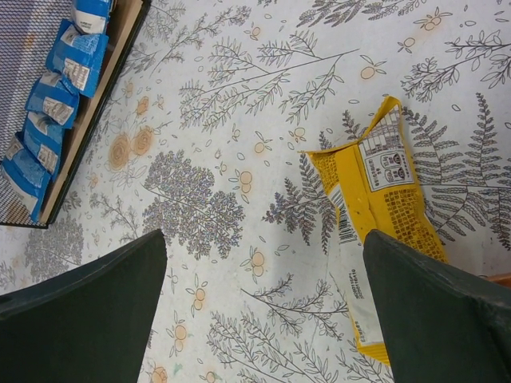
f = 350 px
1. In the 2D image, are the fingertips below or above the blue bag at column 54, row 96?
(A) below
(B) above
(A) below
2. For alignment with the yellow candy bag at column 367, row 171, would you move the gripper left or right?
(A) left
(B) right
(B) right
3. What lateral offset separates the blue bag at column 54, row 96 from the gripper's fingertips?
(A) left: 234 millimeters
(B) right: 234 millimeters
(A) left: 234 millimeters
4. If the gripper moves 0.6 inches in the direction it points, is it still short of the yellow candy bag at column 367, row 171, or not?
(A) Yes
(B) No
(A) Yes
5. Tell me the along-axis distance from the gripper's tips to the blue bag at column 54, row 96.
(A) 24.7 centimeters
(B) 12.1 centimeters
(A) 24.7 centimeters
